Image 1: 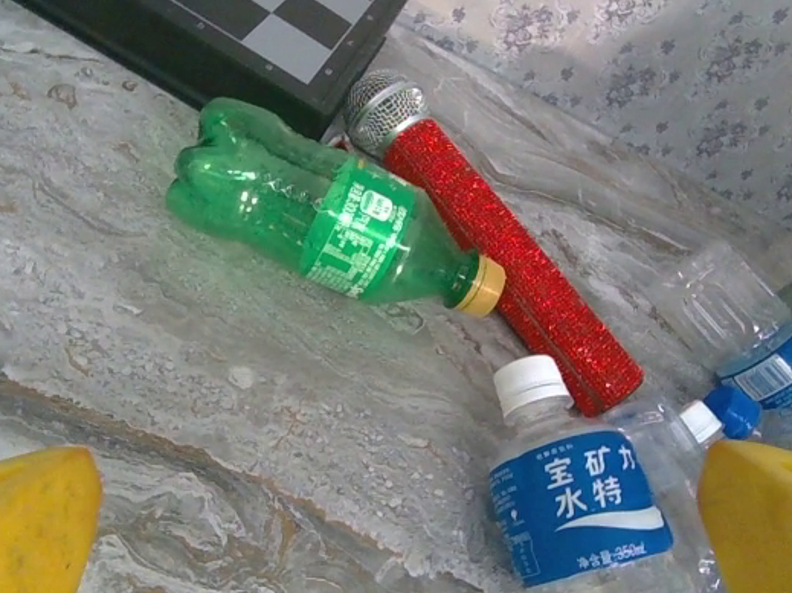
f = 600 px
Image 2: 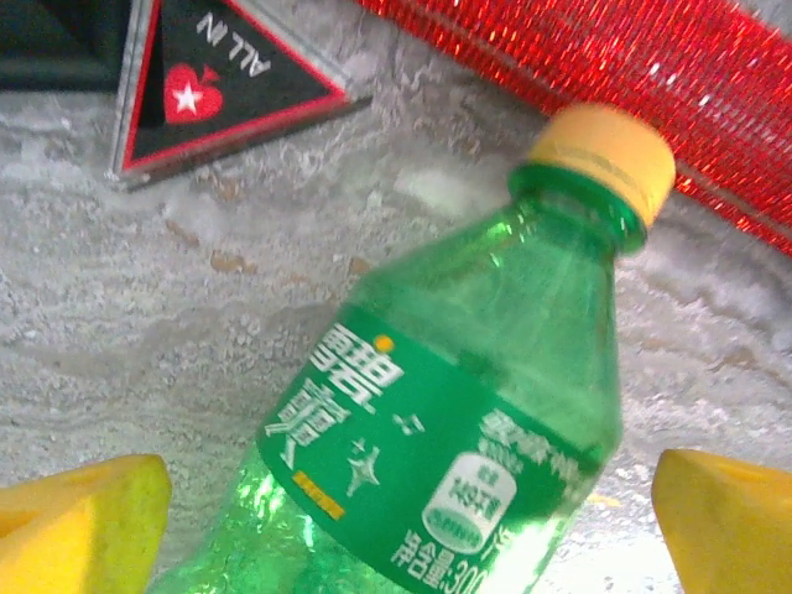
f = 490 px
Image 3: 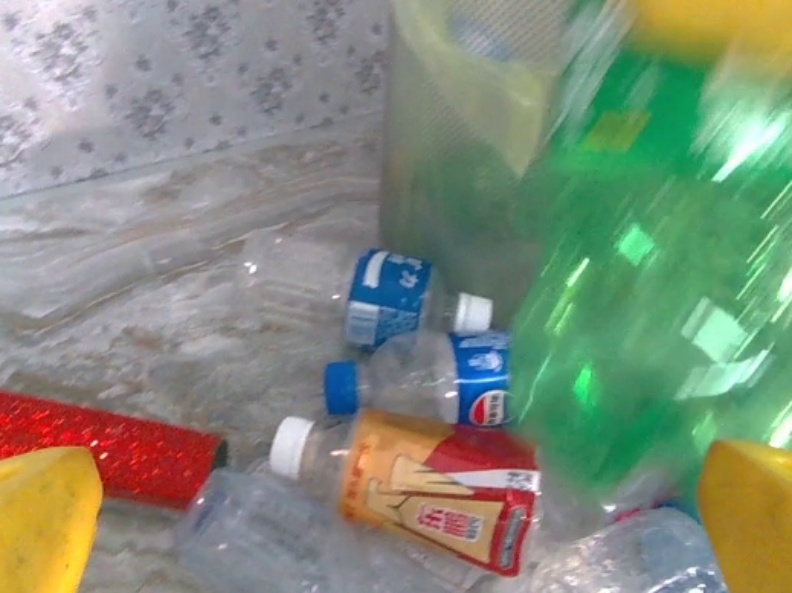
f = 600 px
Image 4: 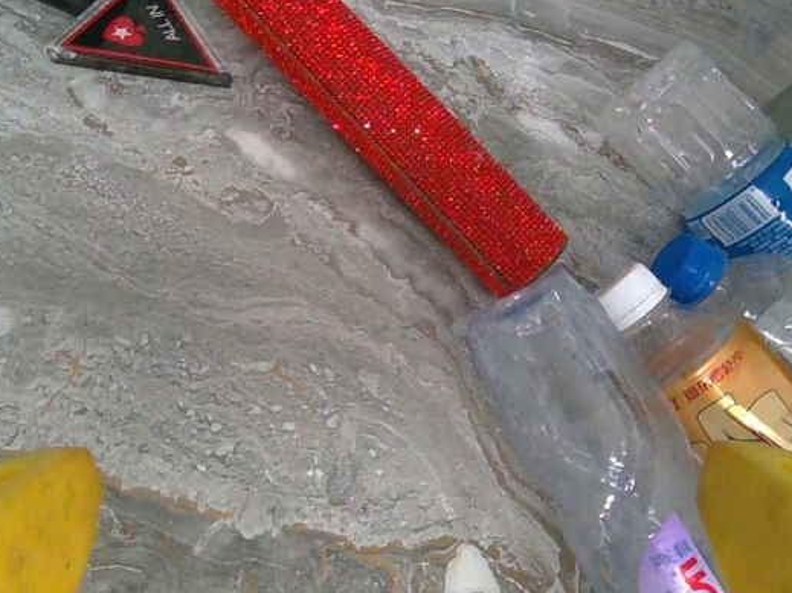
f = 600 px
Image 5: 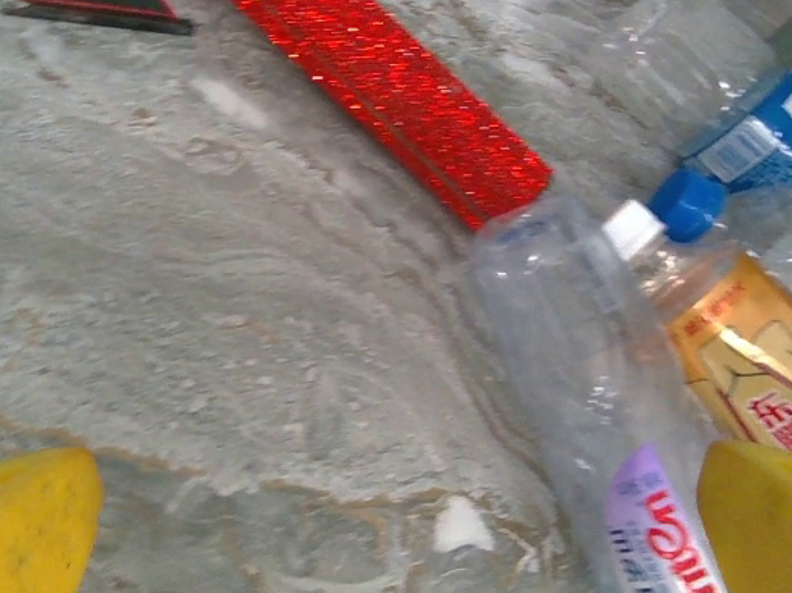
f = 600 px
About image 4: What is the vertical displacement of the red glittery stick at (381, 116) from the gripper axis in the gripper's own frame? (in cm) up: 1.8 centimetres
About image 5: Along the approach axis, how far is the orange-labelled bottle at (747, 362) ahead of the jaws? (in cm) 10.2 centimetres
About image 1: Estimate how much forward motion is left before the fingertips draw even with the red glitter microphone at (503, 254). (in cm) 22.2 centimetres
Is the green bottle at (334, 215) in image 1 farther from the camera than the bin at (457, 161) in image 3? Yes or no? no
